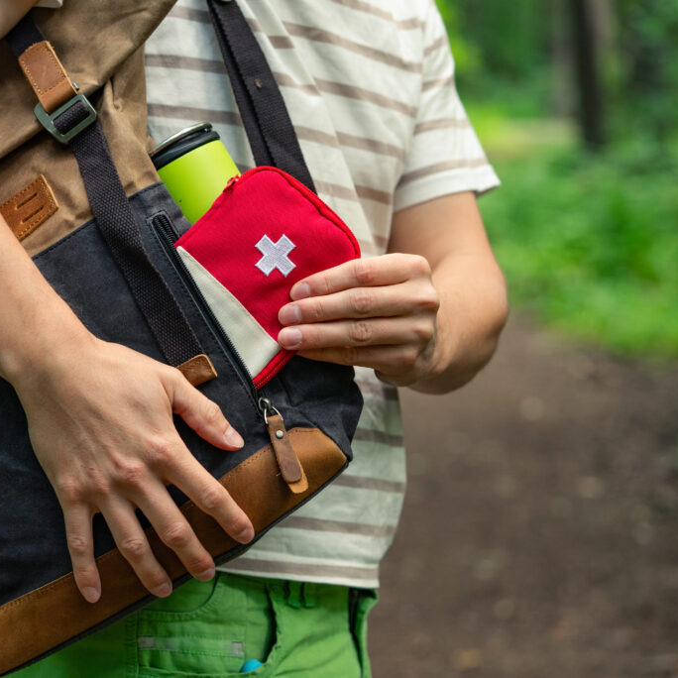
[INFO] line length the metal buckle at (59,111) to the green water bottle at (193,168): 10.7cm.
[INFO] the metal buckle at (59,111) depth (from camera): 96.5cm.
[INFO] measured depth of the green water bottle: 100.6cm.
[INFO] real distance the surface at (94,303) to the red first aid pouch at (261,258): 12.2cm.
